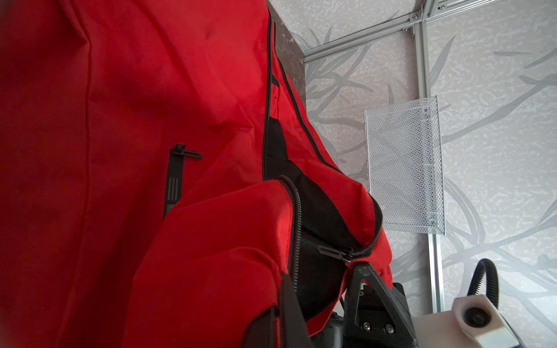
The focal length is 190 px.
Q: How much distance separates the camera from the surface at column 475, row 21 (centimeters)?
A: Seen from the camera, the surface at column 475, row 21 lies at a depth of 56.6 cm.
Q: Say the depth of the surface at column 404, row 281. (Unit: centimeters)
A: The distance from the camera to the surface at column 404, row 281 is 64.7 cm.
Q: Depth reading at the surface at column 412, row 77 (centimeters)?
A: The picture puts the surface at column 412, row 77 at a depth of 63.5 cm.
